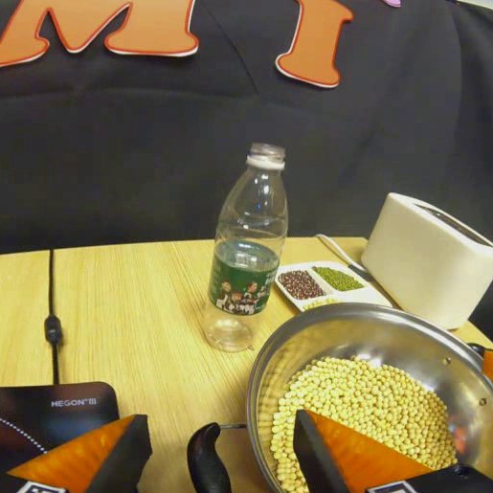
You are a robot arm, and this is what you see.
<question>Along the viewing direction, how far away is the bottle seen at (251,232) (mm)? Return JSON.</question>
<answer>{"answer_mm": 199}</answer>
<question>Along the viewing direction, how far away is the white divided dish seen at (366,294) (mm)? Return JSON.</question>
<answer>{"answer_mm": 387}</answer>
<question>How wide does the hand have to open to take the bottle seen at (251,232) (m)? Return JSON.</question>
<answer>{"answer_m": 0.049}</answer>
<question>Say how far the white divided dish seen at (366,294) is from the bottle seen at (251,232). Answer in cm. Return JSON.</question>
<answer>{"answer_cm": 26.9}</answer>
